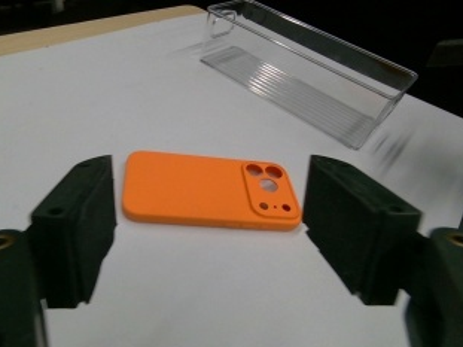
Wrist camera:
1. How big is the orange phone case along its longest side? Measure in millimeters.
151
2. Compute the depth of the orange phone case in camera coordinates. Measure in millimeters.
277
